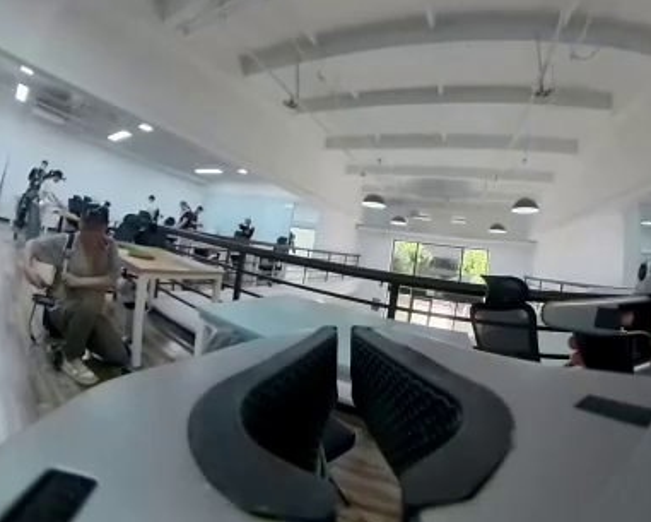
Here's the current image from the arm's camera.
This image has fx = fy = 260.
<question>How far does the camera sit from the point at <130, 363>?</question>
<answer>168.1 cm</answer>
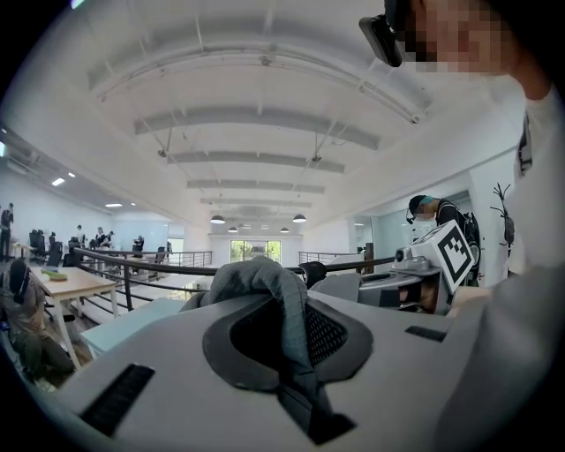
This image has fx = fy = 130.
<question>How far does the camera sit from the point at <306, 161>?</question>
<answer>377.7 cm</answer>
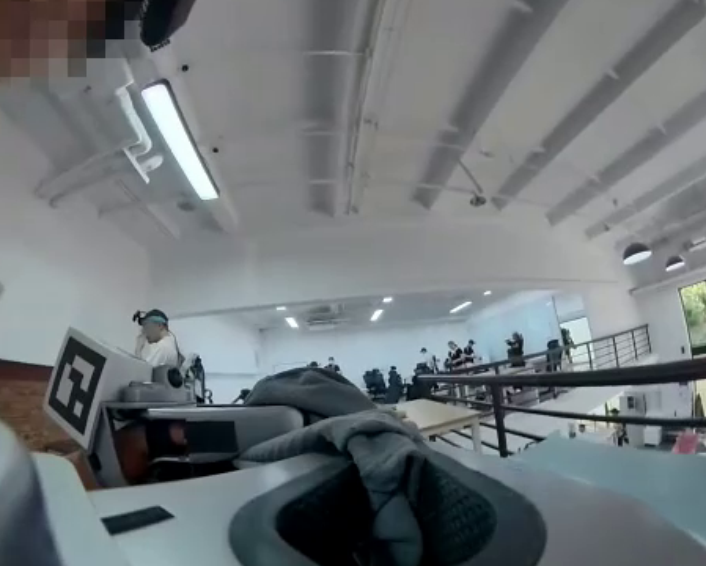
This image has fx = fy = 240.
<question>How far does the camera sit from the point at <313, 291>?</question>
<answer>310.5 cm</answer>
